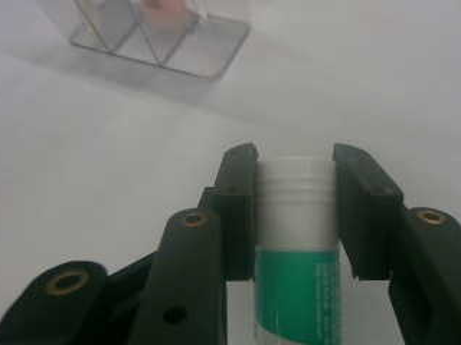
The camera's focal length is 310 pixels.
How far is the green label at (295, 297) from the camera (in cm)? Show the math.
Real size ≈ 2.4 cm
Opposite edges: (255, 297), (339, 297)
Size in pixels = 339 - 255 = 84 px
Depth = focal length · real size / size in pixels = 310 · 2.4 / 84 = 8.9 cm
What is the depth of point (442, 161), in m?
0.164
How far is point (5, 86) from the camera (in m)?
0.211
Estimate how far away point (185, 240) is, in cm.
6.4
